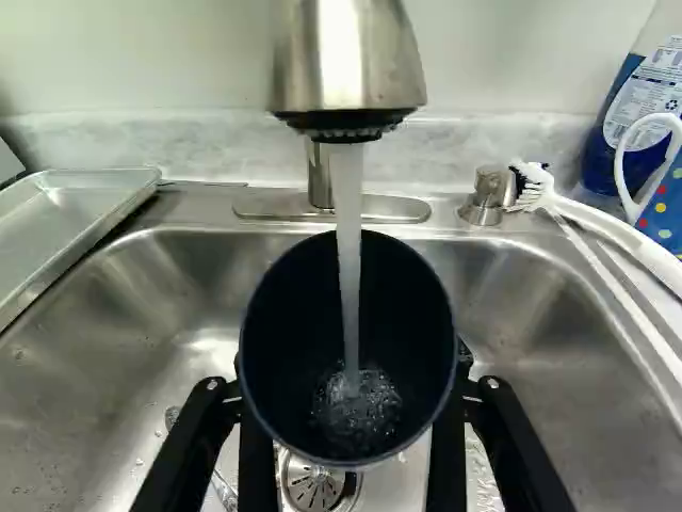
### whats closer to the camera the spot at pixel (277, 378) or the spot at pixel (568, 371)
spot at pixel (277, 378)

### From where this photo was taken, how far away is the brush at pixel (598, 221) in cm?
29.4

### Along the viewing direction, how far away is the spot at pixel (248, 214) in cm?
32.7

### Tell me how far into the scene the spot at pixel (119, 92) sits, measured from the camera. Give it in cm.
34.7

